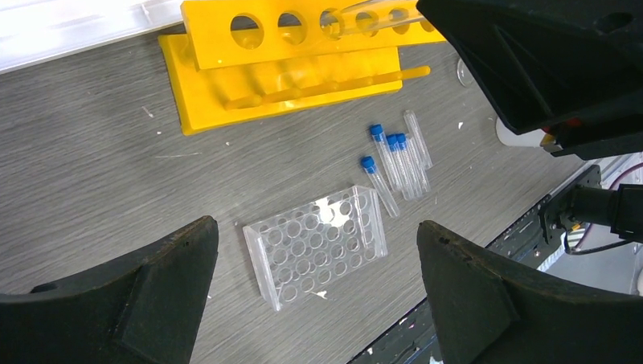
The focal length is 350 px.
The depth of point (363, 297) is 40.7 centimeters.
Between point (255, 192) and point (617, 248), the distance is 85.7 centimeters.
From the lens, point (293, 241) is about 34.1 centimeters away.
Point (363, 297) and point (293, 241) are 12.8 centimeters apart.
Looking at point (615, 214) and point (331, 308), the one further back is point (615, 214).
